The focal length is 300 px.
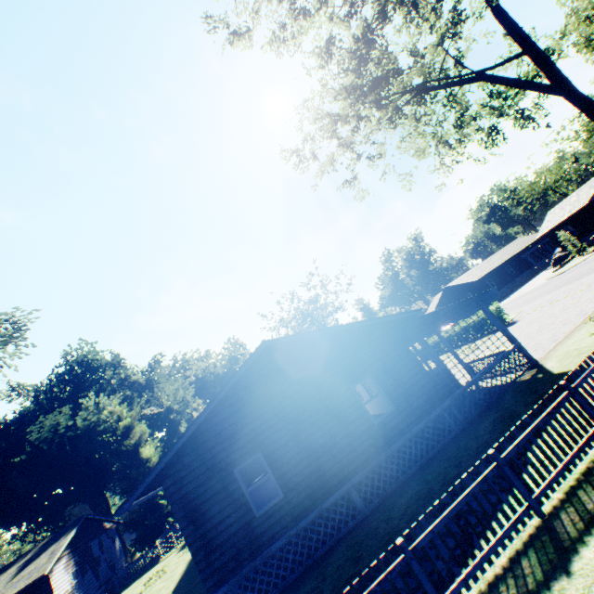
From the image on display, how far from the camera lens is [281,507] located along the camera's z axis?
967 centimetres

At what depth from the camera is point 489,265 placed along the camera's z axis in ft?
169

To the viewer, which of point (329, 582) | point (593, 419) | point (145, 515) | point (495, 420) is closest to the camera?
point (593, 419)

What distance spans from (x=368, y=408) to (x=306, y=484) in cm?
1054

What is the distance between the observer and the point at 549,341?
559 inches

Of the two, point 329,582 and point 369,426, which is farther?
point 369,426

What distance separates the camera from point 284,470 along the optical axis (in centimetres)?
1011

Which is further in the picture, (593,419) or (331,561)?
(331,561)

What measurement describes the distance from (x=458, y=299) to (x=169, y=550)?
53388 millimetres

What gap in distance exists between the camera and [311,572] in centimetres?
876

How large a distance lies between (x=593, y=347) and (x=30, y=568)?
3606cm

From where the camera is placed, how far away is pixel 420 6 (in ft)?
45.7

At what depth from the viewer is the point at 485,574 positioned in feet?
16.9

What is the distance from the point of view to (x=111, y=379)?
47.2 metres

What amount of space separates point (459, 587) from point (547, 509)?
7.42 feet

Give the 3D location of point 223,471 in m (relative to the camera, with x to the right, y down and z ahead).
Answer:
(-2.46, 5.80, 9.91)

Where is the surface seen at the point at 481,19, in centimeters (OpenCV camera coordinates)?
(935, -1410, 1507)

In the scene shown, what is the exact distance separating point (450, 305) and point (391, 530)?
28.4 feet

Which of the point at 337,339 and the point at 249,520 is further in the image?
the point at 337,339

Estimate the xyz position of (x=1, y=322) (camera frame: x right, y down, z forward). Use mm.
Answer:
(-24121, 2083, 24234)

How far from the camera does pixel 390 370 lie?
39.1ft

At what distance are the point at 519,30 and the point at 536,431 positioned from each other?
15.6 meters

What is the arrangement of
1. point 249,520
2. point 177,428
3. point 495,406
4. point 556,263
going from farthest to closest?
point 177,428
point 556,263
point 495,406
point 249,520
